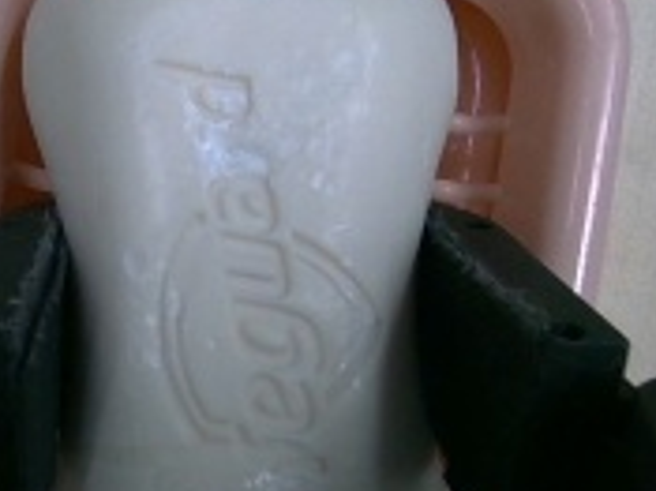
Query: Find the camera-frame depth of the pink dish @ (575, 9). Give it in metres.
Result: 0.107 m
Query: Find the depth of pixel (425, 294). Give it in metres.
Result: 0.087 m
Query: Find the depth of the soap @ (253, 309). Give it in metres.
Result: 0.072 m
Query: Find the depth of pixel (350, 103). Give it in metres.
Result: 0.076 m
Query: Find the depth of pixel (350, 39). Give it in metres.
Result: 0.076 m
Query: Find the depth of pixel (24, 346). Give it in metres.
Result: 0.067 m
